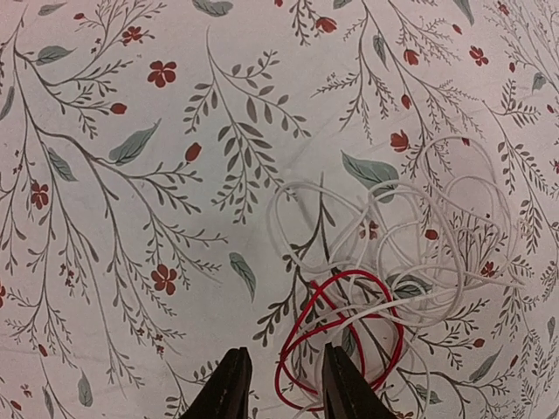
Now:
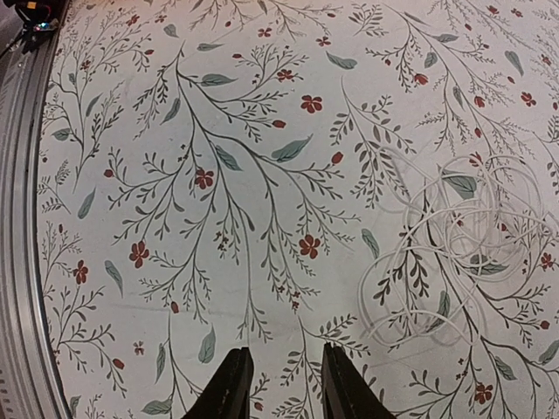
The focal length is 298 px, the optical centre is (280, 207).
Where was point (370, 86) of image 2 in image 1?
[248, 39]
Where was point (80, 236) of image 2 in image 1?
out of view
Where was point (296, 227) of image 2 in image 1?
[145, 255]
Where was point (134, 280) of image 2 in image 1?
[1, 321]
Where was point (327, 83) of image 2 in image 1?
[187, 39]
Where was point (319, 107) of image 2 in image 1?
[171, 78]
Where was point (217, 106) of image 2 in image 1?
[50, 92]
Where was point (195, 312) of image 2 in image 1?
[62, 356]
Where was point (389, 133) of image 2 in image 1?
[271, 107]
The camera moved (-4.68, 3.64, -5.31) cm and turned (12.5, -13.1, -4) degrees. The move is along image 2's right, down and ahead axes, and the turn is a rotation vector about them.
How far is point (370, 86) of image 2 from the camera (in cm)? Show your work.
In image 1: (248, 39)
Lens distortion: too large to triangulate
Depth by eye ≈ 20.9 cm
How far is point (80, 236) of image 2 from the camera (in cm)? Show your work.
In image 1: out of view, so can't triangulate
Depth by eye ≈ 21.0 cm
